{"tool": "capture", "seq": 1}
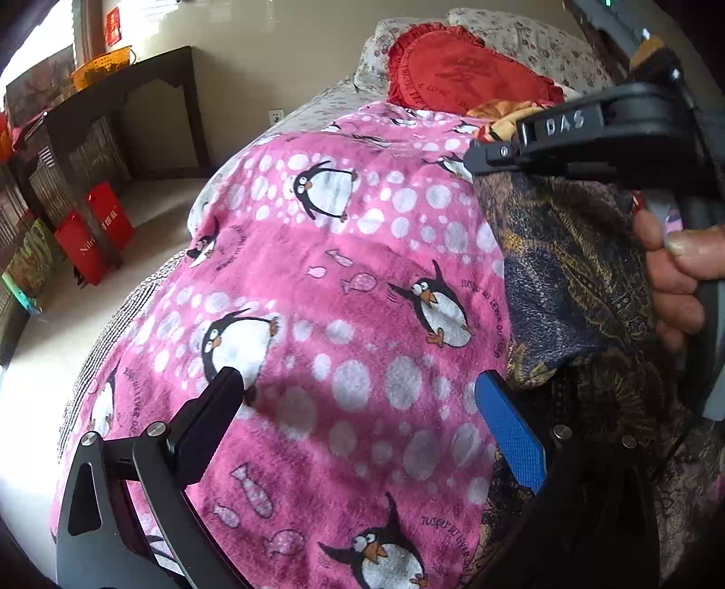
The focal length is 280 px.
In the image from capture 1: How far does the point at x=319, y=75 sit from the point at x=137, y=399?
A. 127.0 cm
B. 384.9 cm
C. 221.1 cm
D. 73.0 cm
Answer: A
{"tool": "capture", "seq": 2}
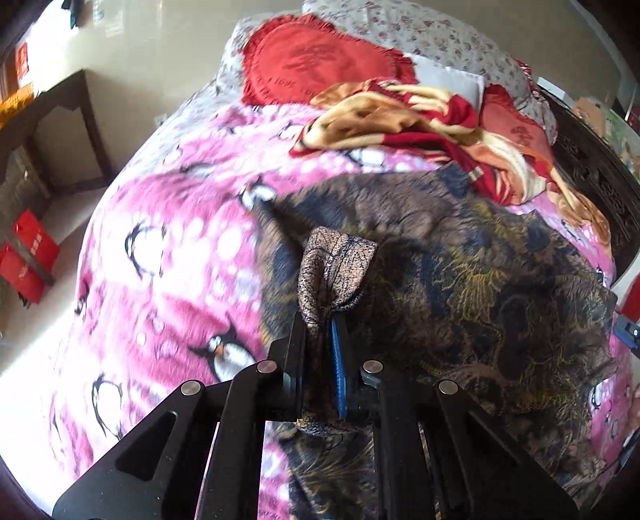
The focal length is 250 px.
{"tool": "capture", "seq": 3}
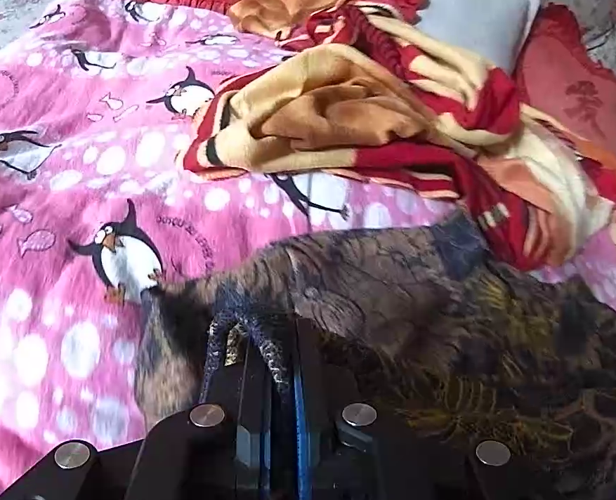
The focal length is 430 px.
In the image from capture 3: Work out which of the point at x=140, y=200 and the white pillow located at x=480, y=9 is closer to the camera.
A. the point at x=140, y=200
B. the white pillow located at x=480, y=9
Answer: A
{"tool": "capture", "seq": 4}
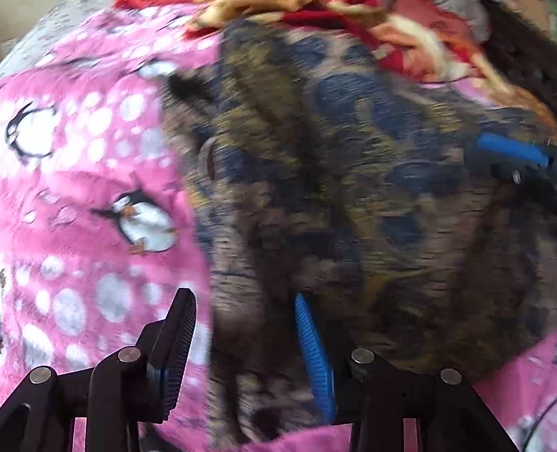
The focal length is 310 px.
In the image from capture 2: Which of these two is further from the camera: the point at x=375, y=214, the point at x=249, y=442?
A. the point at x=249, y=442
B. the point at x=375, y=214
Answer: B
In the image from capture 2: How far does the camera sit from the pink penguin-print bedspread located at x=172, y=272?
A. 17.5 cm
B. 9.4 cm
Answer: A
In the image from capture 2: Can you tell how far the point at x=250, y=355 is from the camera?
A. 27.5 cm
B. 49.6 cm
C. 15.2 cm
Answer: C
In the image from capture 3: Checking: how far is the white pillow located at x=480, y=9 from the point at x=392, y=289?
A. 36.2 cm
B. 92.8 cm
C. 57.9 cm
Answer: C
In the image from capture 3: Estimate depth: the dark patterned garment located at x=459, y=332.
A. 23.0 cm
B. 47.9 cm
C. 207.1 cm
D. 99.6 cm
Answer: A
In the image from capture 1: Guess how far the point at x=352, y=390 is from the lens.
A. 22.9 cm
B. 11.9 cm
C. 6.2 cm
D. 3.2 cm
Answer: B
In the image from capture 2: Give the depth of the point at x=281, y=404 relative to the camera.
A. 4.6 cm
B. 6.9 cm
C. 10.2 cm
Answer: B
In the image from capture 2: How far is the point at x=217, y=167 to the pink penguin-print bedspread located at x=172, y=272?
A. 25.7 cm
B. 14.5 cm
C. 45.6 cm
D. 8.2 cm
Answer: B
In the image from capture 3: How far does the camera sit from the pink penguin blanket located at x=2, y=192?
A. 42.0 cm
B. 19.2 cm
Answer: B
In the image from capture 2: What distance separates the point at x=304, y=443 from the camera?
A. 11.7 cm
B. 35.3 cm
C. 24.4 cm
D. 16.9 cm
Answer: A
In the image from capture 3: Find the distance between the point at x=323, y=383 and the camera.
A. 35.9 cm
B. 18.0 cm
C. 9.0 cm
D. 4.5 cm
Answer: C
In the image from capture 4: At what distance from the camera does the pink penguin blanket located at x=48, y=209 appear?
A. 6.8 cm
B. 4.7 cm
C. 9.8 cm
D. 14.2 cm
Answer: D
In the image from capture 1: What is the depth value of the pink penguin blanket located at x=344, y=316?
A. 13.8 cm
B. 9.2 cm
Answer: A
